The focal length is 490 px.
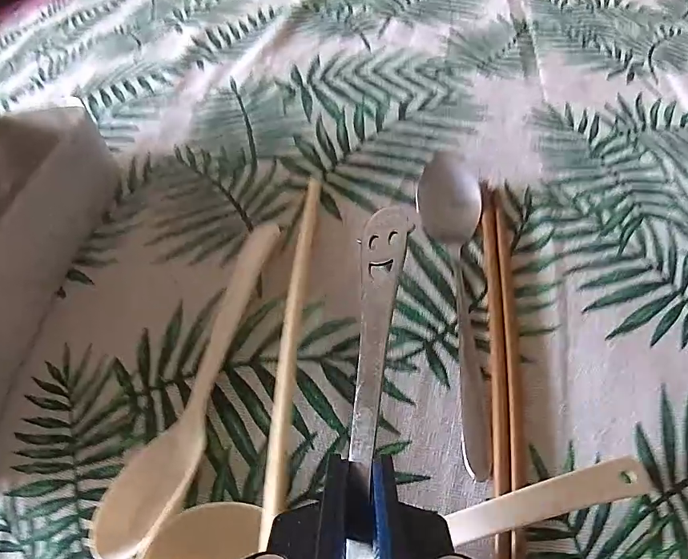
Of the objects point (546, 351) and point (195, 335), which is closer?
point (546, 351)

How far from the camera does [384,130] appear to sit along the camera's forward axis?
10.40 inches

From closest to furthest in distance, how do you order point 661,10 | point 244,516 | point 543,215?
point 244,516
point 543,215
point 661,10

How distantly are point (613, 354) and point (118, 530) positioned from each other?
201 millimetres

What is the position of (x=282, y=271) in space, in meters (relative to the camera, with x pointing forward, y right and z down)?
(0.214, -0.027, -0.004)

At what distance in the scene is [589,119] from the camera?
10.23 inches

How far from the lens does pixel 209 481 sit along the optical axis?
0.162 m

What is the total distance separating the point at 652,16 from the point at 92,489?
558mm

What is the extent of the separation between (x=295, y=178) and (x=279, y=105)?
0.238ft

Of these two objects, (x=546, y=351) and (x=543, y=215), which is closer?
(x=546, y=351)

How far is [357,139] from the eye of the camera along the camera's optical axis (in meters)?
0.262

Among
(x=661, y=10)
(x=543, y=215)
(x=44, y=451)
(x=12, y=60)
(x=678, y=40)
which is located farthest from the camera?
(x=12, y=60)

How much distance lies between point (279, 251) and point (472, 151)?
0.113 m

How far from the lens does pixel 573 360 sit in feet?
0.570

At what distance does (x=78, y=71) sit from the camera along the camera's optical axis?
39.1 cm

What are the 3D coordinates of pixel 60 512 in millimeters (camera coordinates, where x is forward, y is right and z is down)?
(159, -116, 89)

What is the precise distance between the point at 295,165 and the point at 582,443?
0.622ft

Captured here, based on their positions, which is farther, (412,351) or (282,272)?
(282,272)

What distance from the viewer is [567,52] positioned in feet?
1.013

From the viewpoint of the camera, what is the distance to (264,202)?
0.791ft

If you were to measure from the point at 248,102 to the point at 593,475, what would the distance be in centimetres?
27.7

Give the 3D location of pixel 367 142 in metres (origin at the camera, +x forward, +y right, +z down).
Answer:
(0.260, 0.012, -0.074)

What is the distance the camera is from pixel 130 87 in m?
0.344
